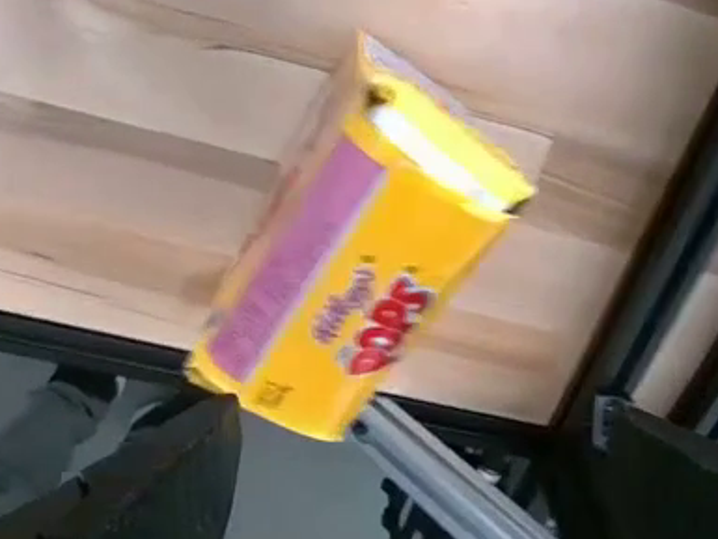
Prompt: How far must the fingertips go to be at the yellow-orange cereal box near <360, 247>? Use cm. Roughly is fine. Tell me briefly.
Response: From the end effector fingertips to the yellow-orange cereal box near <360, 247> it is 4 centimetres.

